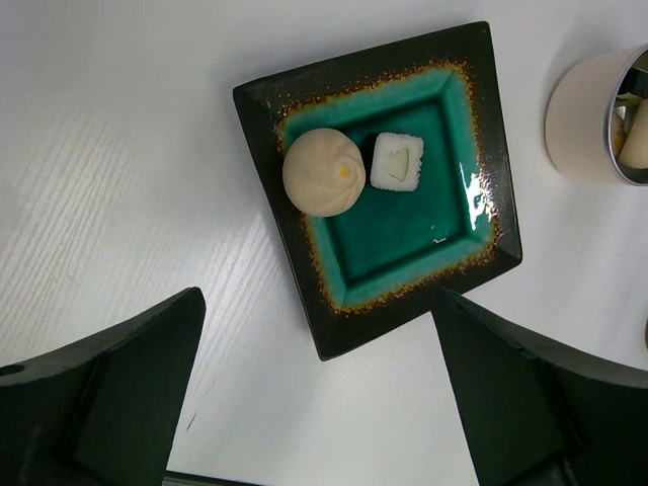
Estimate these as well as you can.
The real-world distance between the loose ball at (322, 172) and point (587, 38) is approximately 0.30 meters.
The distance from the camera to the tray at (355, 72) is 0.27 meters.
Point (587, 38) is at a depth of 0.36 meters.
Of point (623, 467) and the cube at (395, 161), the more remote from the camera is the cube at (395, 161).
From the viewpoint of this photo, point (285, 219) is 0.27 meters away.
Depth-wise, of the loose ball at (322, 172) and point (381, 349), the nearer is the loose ball at (322, 172).
